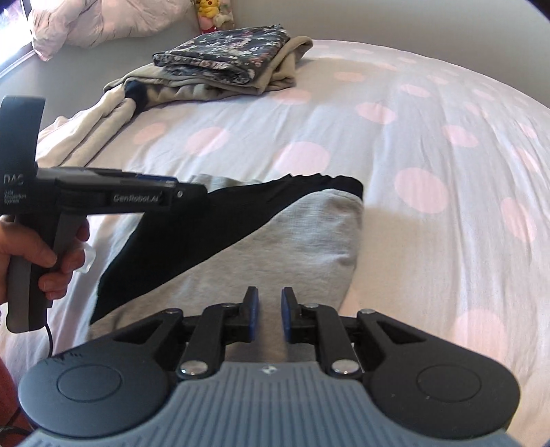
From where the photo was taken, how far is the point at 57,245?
0.14 metres

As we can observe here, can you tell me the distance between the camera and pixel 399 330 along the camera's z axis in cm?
7.2

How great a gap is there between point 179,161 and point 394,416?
367mm

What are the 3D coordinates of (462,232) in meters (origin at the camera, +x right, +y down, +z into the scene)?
(0.198, 0.000, 0.212)

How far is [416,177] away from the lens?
0.873ft

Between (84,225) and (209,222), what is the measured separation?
11.2 cm

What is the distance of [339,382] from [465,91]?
29.04 inches

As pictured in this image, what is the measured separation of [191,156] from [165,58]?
0.879 feet

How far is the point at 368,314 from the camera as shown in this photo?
0.09m

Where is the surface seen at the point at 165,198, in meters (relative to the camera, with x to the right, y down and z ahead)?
(-0.074, -0.024, 0.170)

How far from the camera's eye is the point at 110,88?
0.51 m

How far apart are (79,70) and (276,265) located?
1.58 m

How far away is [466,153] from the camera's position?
0.940 feet

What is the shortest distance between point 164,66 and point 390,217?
52.6 cm

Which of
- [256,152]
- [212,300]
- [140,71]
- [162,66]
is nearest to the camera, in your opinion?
[212,300]

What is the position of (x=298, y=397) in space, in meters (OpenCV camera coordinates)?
(0.006, 0.035, 0.047)

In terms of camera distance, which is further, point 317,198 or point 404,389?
point 317,198

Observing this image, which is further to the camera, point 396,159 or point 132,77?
point 132,77

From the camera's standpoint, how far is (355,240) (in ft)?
0.66

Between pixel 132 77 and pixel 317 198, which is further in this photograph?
pixel 132 77

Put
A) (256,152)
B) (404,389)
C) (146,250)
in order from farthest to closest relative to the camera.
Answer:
(256,152) > (146,250) > (404,389)

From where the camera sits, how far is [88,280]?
234mm

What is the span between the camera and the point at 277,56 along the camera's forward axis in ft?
1.44
